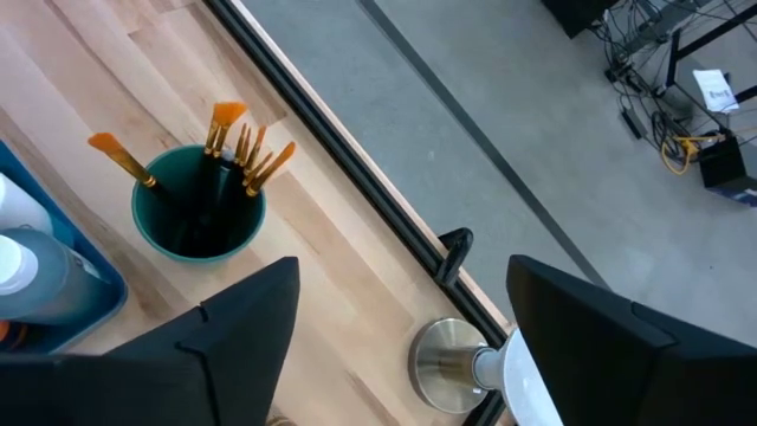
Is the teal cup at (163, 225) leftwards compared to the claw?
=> yes
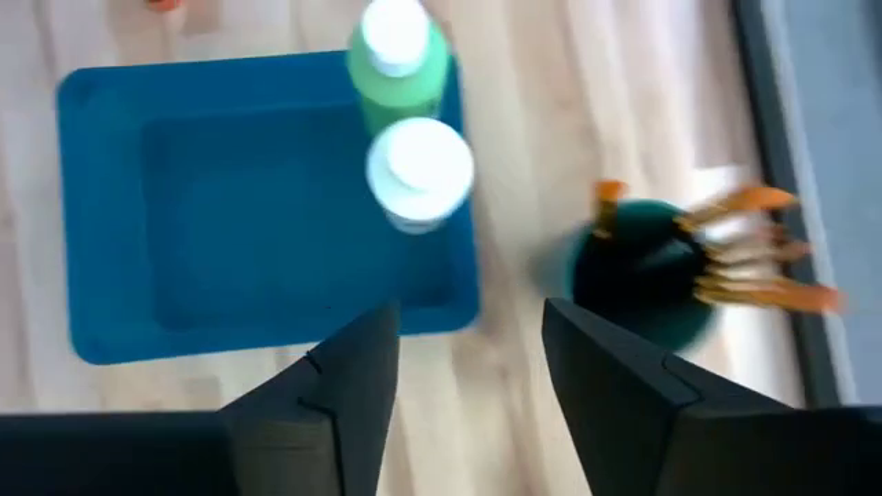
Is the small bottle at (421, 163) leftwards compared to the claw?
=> yes
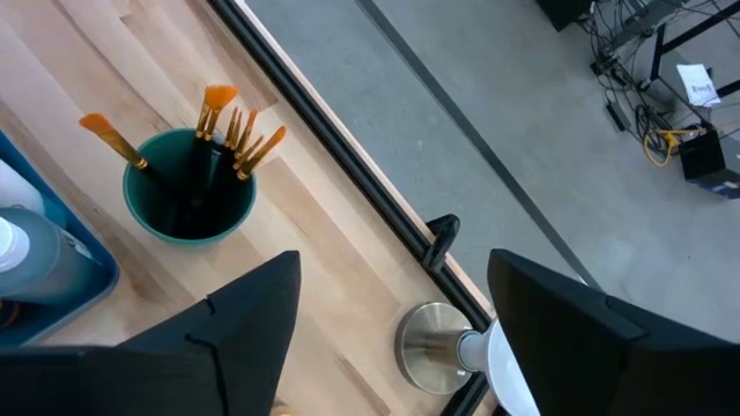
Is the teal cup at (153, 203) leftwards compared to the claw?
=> yes
